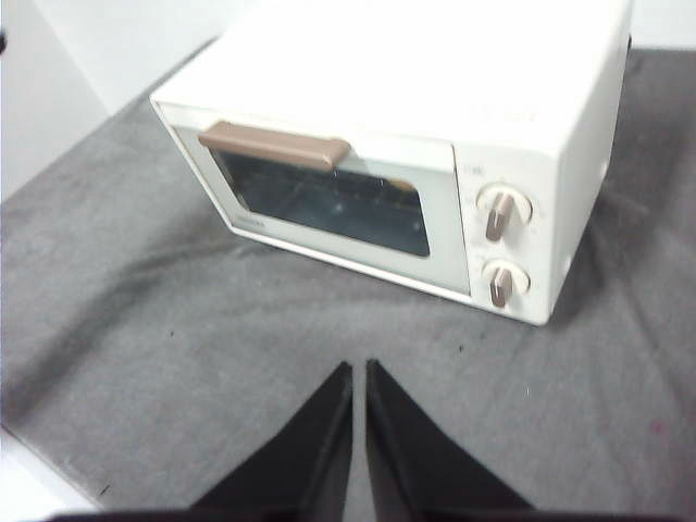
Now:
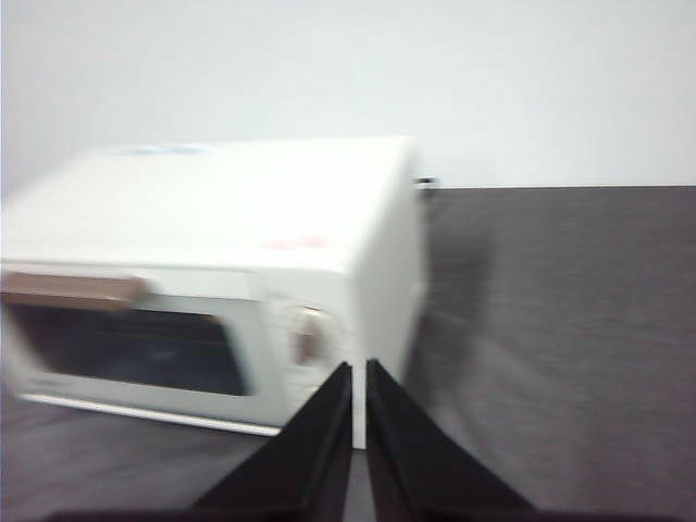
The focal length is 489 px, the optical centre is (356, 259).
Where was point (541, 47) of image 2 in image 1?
out of view
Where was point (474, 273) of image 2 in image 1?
[670, 157]
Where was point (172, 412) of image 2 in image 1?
[353, 261]
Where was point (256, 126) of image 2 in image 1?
out of view
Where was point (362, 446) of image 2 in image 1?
[528, 316]
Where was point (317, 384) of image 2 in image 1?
[497, 257]
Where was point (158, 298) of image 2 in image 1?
[360, 163]
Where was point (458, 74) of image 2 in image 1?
out of view
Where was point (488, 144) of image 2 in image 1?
out of view
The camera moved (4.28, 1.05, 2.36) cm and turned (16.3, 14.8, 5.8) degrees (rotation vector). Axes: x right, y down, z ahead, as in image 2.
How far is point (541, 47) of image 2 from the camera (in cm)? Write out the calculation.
Match in image 1: out of view, so can't triangulate
Depth ≈ 61.8 cm
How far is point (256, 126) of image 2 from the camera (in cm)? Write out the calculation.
Match in image 1: out of view, so can't triangulate
Depth ≈ 78.5 cm
